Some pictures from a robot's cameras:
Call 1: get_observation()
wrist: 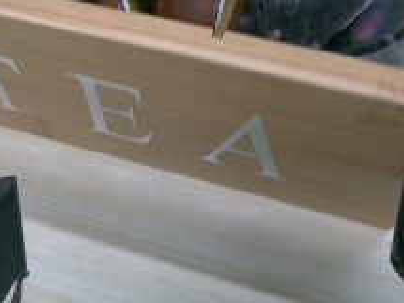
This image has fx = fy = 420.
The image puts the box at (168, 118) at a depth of 149 mm.
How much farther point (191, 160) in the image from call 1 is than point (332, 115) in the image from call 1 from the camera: 45 mm.
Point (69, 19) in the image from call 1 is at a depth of 125 mm.
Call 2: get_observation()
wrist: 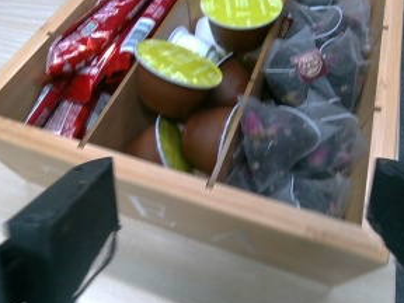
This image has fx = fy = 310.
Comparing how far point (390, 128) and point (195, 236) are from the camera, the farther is point (195, 236).
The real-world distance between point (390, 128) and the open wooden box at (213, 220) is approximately 102 mm.
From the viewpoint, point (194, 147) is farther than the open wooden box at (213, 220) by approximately 32 mm.
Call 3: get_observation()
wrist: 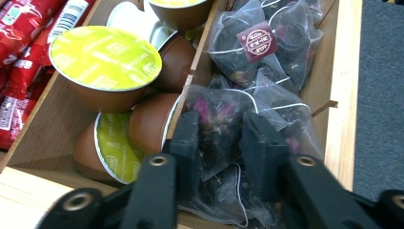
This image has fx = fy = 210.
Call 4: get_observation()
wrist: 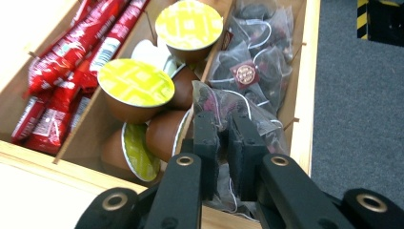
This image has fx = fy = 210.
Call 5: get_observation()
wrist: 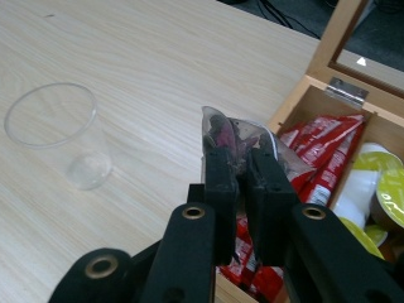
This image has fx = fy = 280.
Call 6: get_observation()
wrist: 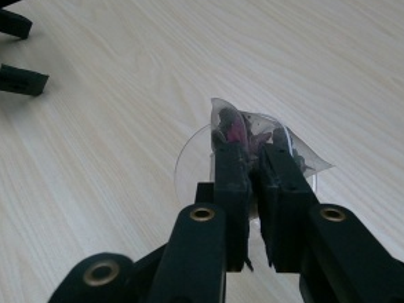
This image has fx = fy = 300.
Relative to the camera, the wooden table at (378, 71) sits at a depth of 298 mm.
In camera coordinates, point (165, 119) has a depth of 284 mm.
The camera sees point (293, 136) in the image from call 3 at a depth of 103 mm.
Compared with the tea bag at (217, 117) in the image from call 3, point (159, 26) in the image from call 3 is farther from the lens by 48 mm.
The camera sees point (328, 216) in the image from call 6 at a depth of 71 mm.
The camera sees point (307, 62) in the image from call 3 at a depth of 126 mm.
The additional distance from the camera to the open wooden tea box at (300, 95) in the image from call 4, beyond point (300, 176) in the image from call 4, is 83 mm.
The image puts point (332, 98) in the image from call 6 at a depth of 284 mm.
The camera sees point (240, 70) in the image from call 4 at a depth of 172 mm.
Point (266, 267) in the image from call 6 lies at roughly 213 mm from the camera.
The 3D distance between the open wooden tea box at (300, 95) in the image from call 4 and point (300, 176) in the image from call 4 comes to 98 mm.
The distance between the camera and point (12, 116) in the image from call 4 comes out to 159 mm.
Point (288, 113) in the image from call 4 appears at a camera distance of 153 mm.
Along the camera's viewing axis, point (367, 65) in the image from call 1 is 119 mm out.
